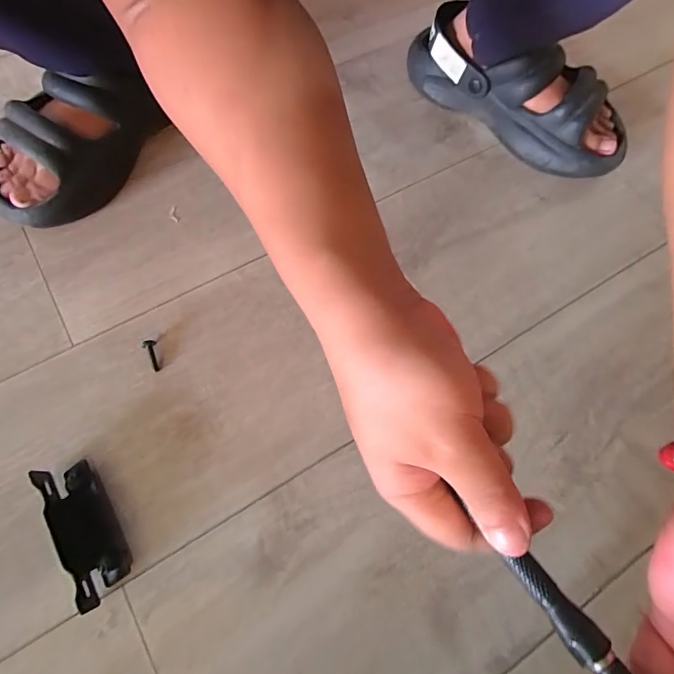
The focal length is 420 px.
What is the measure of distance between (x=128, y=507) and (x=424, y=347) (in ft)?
0.96

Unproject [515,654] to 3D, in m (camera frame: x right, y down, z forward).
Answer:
(0.133, 0.236, 0.309)

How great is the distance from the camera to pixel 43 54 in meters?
0.34

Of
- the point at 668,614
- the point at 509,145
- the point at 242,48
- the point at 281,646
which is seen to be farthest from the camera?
the point at 509,145

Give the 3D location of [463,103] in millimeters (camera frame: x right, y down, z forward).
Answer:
(147, -272, 485)

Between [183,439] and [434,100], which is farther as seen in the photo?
[434,100]

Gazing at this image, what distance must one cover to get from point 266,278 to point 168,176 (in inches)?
6.29

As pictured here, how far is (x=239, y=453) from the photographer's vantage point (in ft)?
1.16

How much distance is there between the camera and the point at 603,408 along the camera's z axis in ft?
1.23

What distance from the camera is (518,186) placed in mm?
472

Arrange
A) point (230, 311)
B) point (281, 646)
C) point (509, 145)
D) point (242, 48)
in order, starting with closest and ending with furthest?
point (242, 48) → point (281, 646) → point (230, 311) → point (509, 145)

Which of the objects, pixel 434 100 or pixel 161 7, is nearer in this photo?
pixel 161 7

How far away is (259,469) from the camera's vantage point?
34.7 cm

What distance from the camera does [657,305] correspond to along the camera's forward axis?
42.4 centimetres

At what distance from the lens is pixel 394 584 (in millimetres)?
325

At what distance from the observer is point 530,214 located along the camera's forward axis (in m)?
0.46

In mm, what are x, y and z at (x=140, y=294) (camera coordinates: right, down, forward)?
(-188, -41, 398)

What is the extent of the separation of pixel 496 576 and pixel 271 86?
0.37 metres

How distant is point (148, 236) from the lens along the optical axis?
1.373 feet

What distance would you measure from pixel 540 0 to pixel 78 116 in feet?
1.39

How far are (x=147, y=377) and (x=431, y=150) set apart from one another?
39.3 cm

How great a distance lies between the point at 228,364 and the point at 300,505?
5.44 inches

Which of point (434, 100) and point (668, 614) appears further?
point (434, 100)
